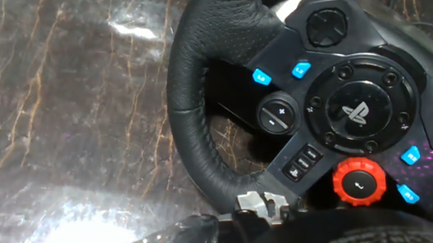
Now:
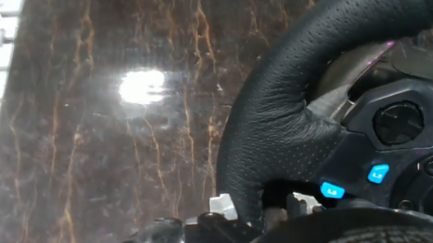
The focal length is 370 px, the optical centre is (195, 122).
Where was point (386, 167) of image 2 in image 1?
[308, 65]
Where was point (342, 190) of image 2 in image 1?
[269, 78]
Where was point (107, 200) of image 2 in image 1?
[76, 75]
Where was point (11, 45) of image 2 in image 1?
out of view
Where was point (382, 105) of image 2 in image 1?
[317, 9]
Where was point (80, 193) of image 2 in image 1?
[53, 62]
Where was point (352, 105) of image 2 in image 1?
[297, 10]
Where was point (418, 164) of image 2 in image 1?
[334, 67]
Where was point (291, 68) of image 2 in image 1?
out of view
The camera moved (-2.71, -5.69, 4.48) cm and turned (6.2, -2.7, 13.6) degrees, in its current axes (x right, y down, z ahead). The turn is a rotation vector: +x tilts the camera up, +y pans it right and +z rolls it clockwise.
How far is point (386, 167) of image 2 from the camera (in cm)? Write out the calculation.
Match in image 1: (308, 65)
Lens distortion: small
Corrected for the turn = (308, 65) rotated by (-6.2, 2.7, -13.6) degrees = (313, 78)
Parallax in y = 78 - 167 = -89 px
Pixels from centre = 78 - 122 = -44 px
Depth = (focal length · move down - pixels from centre · move ahead) / parallax = (370 · (-5.69) - (-44) · 4.48) / (-89) = (-2105.3 - (-197.12)) / (-89) = -1908.18 / (-89) = 21.4 cm
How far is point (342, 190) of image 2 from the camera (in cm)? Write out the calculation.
Match in image 1: (269, 78)
Lens distortion: small
Corrected for the turn = (269, 78) rotated by (-6.2, 2.7, -13.6) degrees = (279, 99)
Parallax in y = 99 - 190 = -91 px
Pixels from centre = 99 - 122 = -23 px
Depth = (focal length · move down - pixels from centre · move ahead) / parallax = (370 · (-5.69) - (-23) · 4.48) / (-91) = (-2105.3 - (-103.04)) / (-91) = -2002.26 / (-91) = 22.0 cm
